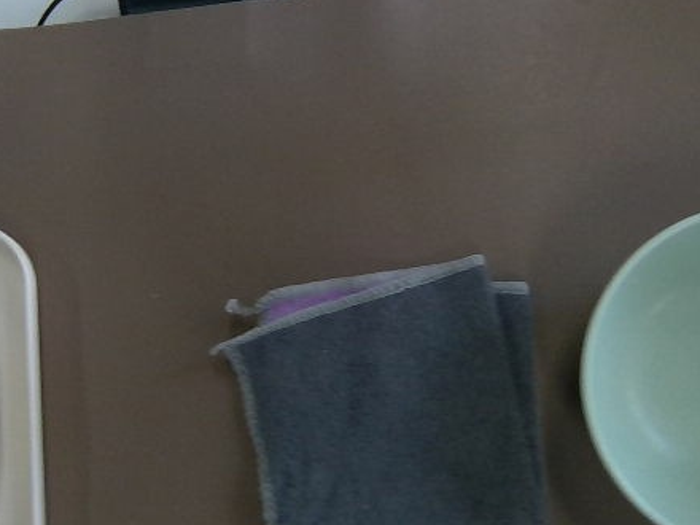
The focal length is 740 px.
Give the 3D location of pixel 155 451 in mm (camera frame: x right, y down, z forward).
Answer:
(-92, 89, 350)

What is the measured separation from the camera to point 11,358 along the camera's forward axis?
364 millimetres

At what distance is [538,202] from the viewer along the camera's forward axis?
1.131ft

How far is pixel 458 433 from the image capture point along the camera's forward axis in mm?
327

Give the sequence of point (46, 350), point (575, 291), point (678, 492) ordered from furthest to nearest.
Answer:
point (46, 350) → point (575, 291) → point (678, 492)

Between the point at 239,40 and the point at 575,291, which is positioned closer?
the point at 575,291

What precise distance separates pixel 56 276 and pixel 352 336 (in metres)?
0.151

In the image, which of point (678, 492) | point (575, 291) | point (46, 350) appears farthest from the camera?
point (46, 350)

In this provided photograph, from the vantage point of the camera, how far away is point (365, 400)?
33.4 centimetres

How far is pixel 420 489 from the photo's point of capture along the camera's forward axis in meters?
0.327

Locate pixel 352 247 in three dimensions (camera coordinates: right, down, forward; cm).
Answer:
(0.1, -0.7, 35.2)

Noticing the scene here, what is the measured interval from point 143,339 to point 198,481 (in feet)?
0.237

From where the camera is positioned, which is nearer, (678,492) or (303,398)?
(678,492)

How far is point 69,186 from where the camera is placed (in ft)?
1.228

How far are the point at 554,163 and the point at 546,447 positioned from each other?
5.20 inches

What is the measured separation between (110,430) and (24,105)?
17.2cm

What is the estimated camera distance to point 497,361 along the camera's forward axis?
0.329 m

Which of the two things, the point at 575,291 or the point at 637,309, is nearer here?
the point at 637,309

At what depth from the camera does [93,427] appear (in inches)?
13.95

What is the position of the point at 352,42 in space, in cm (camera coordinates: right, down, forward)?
(0.1, -11.0, 36.7)

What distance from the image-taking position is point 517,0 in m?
0.360

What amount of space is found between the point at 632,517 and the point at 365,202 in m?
0.188

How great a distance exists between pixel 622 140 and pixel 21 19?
0.361 metres
